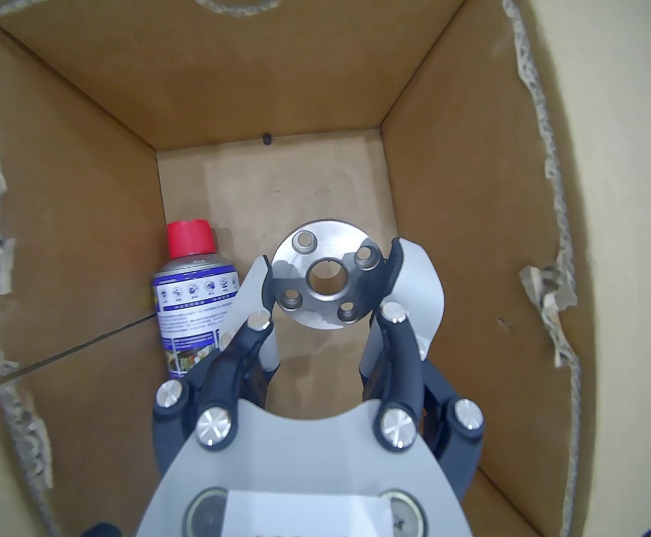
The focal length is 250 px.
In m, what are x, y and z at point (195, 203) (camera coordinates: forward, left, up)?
(0.220, 0.122, 0.060)

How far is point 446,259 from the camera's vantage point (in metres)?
0.180

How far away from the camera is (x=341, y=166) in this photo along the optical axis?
0.769 feet

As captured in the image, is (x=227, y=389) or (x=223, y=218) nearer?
(x=227, y=389)

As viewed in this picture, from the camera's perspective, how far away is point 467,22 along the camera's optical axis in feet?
0.366

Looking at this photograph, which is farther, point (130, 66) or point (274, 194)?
point (274, 194)

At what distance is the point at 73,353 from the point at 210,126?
0.178 m

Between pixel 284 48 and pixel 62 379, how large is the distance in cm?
20.0

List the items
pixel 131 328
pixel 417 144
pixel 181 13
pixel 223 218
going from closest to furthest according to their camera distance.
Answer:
pixel 181 13
pixel 131 328
pixel 417 144
pixel 223 218

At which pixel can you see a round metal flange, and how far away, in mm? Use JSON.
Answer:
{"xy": [326, 249], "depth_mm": 116}

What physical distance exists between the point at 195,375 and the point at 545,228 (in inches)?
5.99

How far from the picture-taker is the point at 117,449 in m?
0.123

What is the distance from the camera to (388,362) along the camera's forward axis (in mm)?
77

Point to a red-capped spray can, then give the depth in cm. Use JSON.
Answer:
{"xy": [194, 301], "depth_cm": 16.4}

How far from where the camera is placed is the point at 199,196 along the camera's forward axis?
0.220 m

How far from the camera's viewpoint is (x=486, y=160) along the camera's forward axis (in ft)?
0.414

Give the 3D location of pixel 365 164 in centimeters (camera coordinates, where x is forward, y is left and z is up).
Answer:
(23.7, -3.9, 10.2)

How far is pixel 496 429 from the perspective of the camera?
15.6 centimetres

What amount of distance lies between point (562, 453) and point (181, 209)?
1.013 ft
